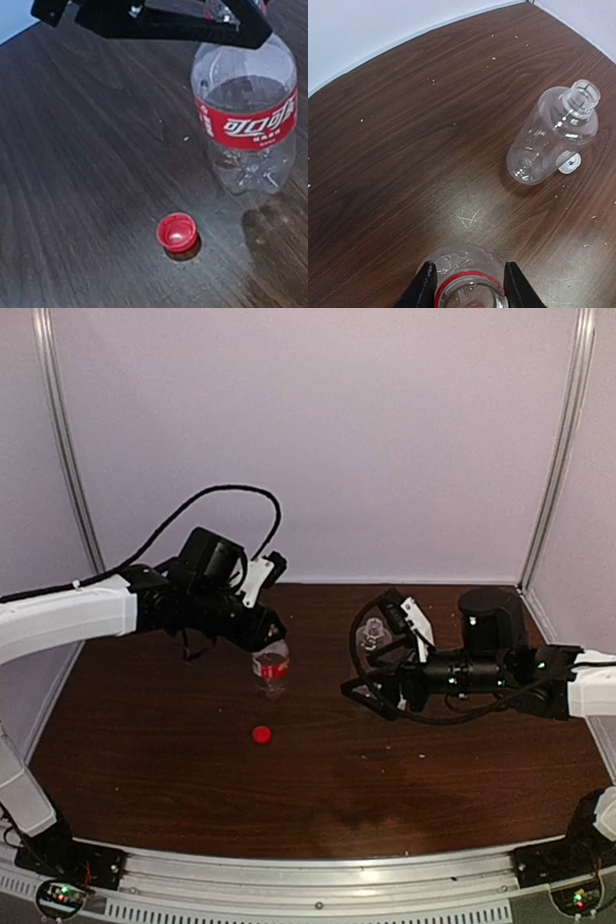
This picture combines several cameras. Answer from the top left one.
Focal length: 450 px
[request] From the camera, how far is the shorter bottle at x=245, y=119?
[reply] 24.5 cm
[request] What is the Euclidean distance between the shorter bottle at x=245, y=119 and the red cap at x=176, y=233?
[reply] 13.3 cm
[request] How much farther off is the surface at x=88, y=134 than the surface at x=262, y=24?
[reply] 26.7 cm
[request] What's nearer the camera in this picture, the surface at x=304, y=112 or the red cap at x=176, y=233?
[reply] the red cap at x=176, y=233
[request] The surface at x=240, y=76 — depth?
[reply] 23.2 cm
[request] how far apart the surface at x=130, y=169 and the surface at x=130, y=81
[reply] 12.4 cm
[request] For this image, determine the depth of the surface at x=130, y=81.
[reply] 49.4 cm
